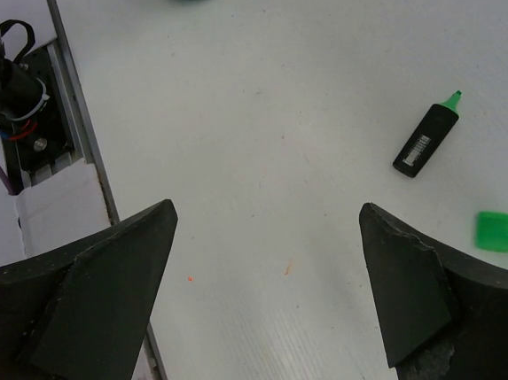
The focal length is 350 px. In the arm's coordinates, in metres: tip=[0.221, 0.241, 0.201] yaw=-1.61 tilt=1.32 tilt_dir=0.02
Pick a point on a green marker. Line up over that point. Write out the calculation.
Green marker: pixel (441, 116)
Going straight down, the gripper lands at: (318, 273)
Offset right in the picture ≈ 0.125 m
Offset up in the picture ≈ 0.138 m
Picture right, in the arm's axes = (cos(yaw), sin(yaw)) = (cos(-1.61), sin(-1.61)) = (-0.039, -0.999)
Picture up, in the arm's axes = (-sin(yaw), cos(yaw)) = (0.999, -0.039)
Move = offset right * picture right + offset up * picture up = 0.125 * (-0.039, -0.999) + 0.138 * (0.999, -0.039) = (0.133, -0.130) m
Goal = tip + move = (0.221, 0.241) + (0.133, -0.130) = (0.354, 0.111) m
Distance to move = sqrt(0.133^2 + (-0.130)^2) = 0.186 m
Lined up already (within 0.02 m)? 0.186 >= 0.02, so no
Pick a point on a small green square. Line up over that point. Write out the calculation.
Small green square: pixel (495, 227)
Going straight down, the gripper lands at: (318, 273)
Offset right in the picture ≈ 0.149 m
Offset up in the picture ≈ 0.032 m
Picture right, in the arm's axes = (cos(yaw), sin(yaw)) = (cos(-1.61), sin(-1.61)) = (-0.039, -0.999)
Picture up, in the arm's axes = (-sin(yaw), cos(yaw)) = (0.999, -0.039)
Move = offset right * picture right + offset up * picture up = 0.149 * (-0.039, -0.999) + 0.032 * (0.999, -0.039) = (0.026, -0.150) m
Goal = tip + move = (0.221, 0.241) + (0.026, -0.150) = (0.247, 0.091) m
Distance to move = sqrt(0.026^2 + (-0.150)^2) = 0.152 m
Lined up already (within 0.02 m)? 0.152 >= 0.02, so no
